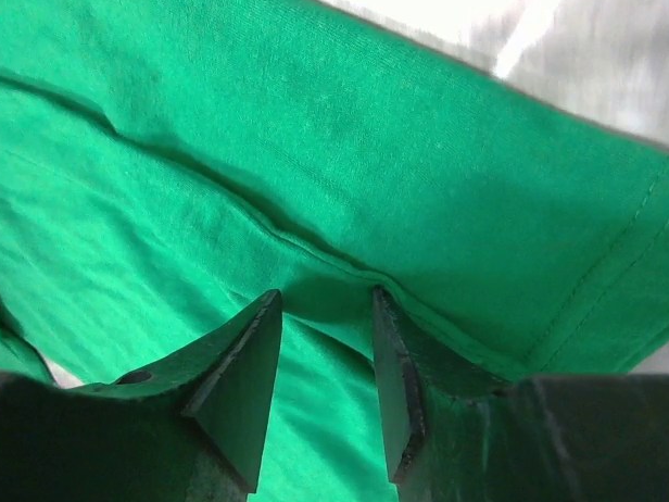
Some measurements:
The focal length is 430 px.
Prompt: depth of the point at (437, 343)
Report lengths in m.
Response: around 0.096 metres

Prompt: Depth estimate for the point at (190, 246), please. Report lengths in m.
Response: around 0.170 metres

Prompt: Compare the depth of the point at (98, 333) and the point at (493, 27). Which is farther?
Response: the point at (98, 333)

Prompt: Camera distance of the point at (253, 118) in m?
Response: around 0.138 metres

